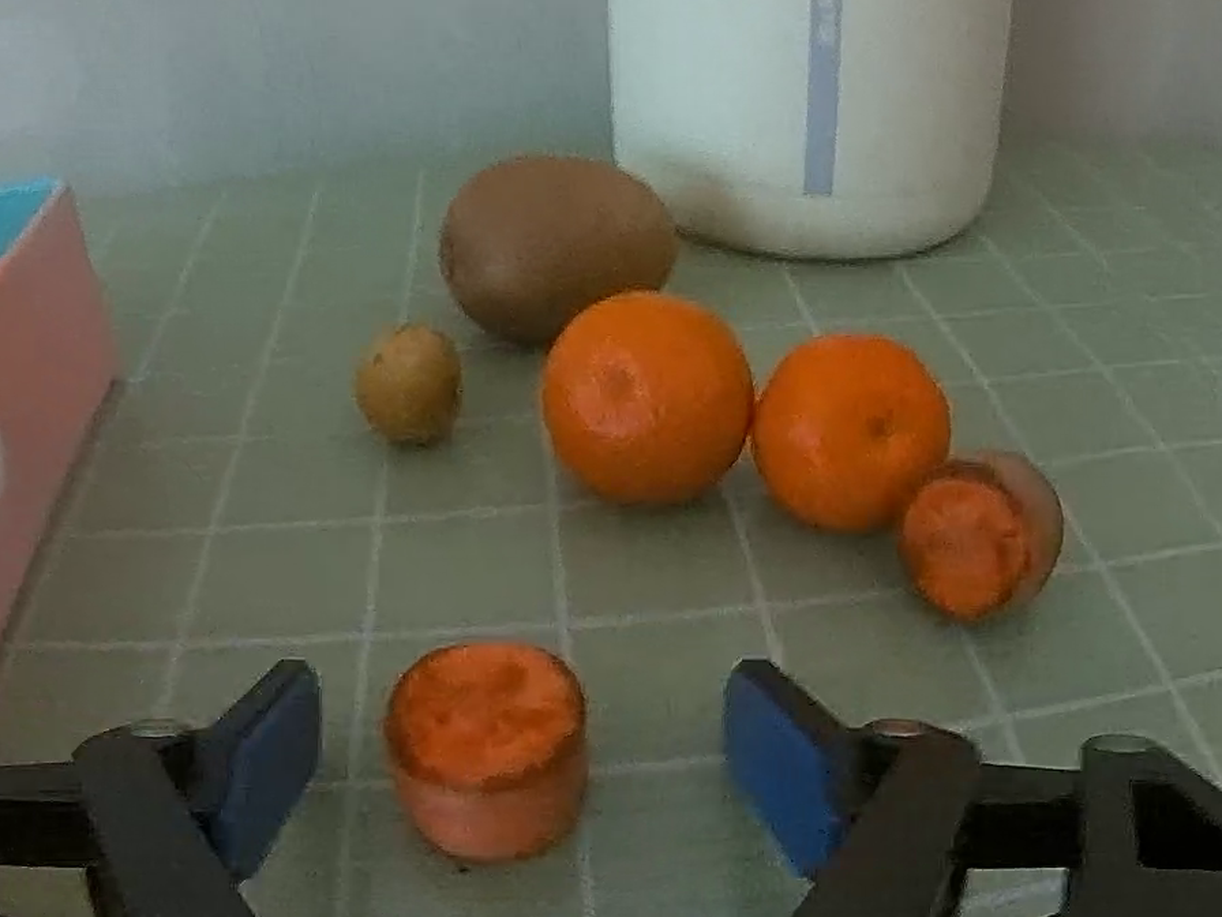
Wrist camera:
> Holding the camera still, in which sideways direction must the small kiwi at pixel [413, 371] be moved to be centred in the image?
right
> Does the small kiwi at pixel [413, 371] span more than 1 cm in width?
yep
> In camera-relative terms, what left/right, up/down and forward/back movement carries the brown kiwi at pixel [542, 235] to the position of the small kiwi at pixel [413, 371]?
2.8 cm left, 3.4 cm down, 2.5 cm back
